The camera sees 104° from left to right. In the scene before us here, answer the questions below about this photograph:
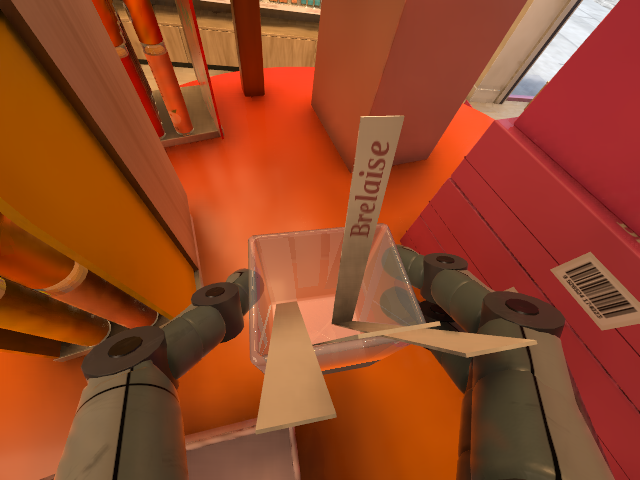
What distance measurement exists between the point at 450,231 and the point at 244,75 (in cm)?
38.3

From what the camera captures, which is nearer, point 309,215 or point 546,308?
point 546,308

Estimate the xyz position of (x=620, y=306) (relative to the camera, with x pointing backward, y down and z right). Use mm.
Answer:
(-135, 36, 162)

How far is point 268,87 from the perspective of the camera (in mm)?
447

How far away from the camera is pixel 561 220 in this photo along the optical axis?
0.150 m

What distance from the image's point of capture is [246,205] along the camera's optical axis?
12.19 inches

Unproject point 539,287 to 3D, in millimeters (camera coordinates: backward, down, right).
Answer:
(-172, 33, 151)

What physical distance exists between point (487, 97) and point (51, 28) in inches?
131.05

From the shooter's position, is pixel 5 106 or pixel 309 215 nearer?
pixel 5 106

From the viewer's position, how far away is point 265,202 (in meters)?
0.316

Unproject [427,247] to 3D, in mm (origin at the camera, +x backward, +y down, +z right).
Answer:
(-266, 8, 115)

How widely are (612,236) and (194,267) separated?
29.7 centimetres

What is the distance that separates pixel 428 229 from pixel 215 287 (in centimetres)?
22.1

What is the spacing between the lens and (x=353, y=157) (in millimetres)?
340

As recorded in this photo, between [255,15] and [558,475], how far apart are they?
0.467m

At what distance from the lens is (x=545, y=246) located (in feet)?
0.530

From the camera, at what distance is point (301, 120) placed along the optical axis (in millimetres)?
411

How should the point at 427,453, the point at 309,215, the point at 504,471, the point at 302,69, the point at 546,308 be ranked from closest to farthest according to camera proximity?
the point at 504,471 < the point at 546,308 < the point at 427,453 < the point at 309,215 < the point at 302,69

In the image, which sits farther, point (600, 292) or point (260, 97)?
point (260, 97)

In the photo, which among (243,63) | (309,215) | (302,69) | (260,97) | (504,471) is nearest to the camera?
(504,471)

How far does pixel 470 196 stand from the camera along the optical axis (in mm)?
204

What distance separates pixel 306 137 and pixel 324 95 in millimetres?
65

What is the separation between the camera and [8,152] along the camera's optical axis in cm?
6.7
